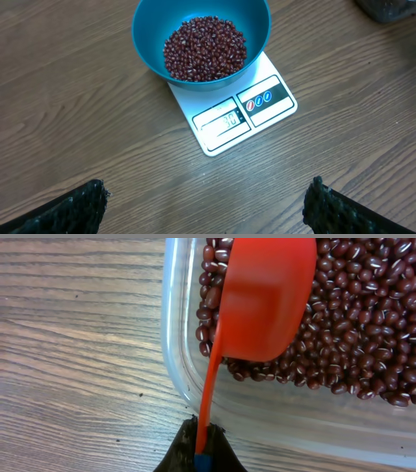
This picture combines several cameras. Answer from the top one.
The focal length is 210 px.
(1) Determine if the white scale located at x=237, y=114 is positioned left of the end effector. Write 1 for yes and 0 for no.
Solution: 0
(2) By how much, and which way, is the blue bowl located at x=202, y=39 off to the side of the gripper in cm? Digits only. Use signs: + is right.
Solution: -0.9
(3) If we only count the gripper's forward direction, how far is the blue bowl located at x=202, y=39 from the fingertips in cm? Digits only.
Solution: 25.3
